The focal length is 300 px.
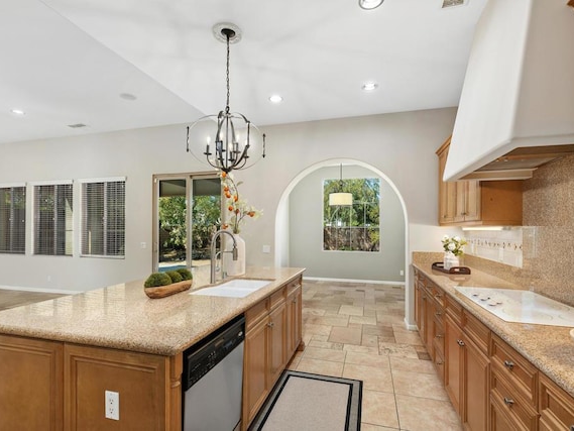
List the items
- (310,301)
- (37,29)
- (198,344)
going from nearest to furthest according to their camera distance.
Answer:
1. (198,344)
2. (37,29)
3. (310,301)

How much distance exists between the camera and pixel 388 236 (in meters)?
7.24

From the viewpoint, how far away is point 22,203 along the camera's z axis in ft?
21.2

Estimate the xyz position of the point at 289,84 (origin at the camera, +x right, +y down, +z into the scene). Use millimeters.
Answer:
(24, -1500, 3426)

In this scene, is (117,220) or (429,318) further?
(117,220)

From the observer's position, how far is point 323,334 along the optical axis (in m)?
3.95

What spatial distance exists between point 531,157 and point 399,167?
8.03 ft

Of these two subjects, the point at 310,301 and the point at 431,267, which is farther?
the point at 310,301

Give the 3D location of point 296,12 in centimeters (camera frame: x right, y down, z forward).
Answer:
(7, -153, 226)

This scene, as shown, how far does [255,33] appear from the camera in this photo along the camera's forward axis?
2511mm

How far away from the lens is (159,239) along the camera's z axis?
218 inches

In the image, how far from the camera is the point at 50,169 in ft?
20.3

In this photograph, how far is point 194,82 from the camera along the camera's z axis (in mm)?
3389

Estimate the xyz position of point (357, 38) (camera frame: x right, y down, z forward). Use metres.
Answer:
(0.61, -1.52, 2.58)

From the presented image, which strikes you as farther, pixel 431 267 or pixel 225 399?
pixel 431 267

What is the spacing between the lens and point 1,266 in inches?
256

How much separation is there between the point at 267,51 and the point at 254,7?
0.56 meters

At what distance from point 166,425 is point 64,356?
57cm

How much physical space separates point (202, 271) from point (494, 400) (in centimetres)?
255

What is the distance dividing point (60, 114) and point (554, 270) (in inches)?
252

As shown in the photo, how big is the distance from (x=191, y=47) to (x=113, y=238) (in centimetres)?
441

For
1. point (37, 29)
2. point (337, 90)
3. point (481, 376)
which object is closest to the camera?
point (481, 376)

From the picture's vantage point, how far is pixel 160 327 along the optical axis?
140 centimetres
